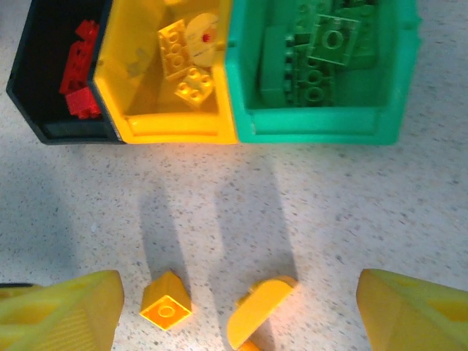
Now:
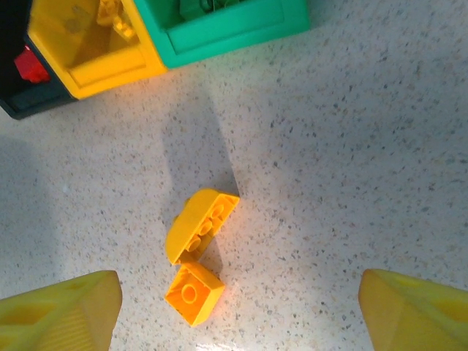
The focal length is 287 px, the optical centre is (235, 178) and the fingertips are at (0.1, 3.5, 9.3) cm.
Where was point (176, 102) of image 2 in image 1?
[234, 168]
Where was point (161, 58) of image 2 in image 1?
[238, 133]
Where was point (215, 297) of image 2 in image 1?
out of view
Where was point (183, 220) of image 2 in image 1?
[250, 306]
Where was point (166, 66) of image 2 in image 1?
[239, 140]
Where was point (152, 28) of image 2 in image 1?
[237, 107]
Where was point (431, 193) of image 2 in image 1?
out of view
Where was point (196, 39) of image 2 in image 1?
[279, 126]
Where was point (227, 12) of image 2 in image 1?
[318, 113]
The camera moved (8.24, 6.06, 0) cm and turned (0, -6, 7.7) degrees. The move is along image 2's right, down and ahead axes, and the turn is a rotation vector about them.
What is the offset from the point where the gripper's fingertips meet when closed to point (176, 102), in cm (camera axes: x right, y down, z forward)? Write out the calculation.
Same point in image 1: (234, 168)
Lens distortion: small
Without the rotation = (234, 168) rotated by (0, 6, -7.7) degrees = (263, 166)
Disparity in x = 263 - 176 = 87 px
Pixels from centre = 263 - 235 = 28 px
Depth = (focal length · move right - pixels from centre · move ahead) / disparity = (287 · 8.24 - 28 · 0) / 87 = (2364.88 - 0) / 87 = 2364.88 / 87 = 27.2 cm
Right of the camera = (x - centre x) · depth / focal length = (176 - 235) · 27.2 / 287 = -5.6 cm
Down from the camera = (y - centre y) · depth / focal length = (102 - 178) · 27.2 / 287 = -7.2 cm
From the fingertips = (right, down, depth) - fingertips = (-5.6, -7.2, 27.2) - (0.1, 3.5, 9.3) = (-5.7, -10.7, 17.9) cm
Between the fingers? no
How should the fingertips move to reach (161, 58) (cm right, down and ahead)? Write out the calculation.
Same point in image 1: (238, 133)
Lens distortion: small
Without the rotation = (238, 133) rotated by (0, 6, -7.7) degrees = (262, 131)
Disparity in x = 262 - 161 = 101 px
Pixels from centre = 262 - 235 = 27 px
Depth = (focal length · move right - pixels from centre · move ahead) / disparity = (287 · 8.24 - 27 · 0) / 101 = (2364.88 - 0) / 101 = 2364.88 / 101 = 23.4 cm
Right of the camera = (x - centre x) · depth / focal length = (161 - 235) · 23.4 / 287 = -6.0 cm
Down from the camera = (y - centre y) · depth / focal length = (58 - 178) · 23.4 / 287 = -9.8 cm
From the fingertips = (right, down, depth) - fingertips = (-6.0, -9.8, 23.4) - (0.1, 3.5, 9.3) = (-6.1, -13.3, 14.1) cm
Between the fingers? no
